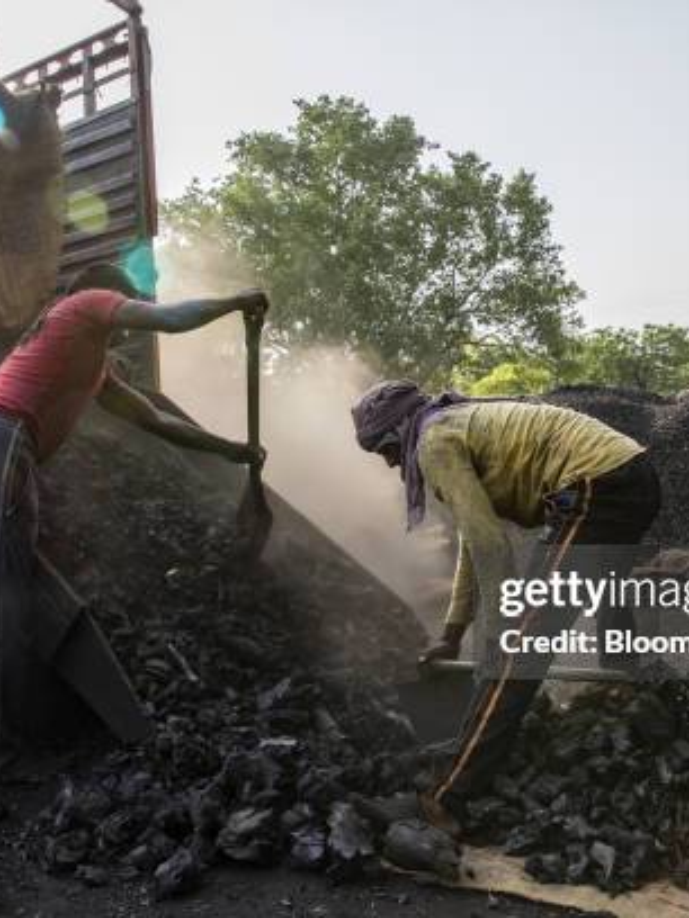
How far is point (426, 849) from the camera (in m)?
2.334
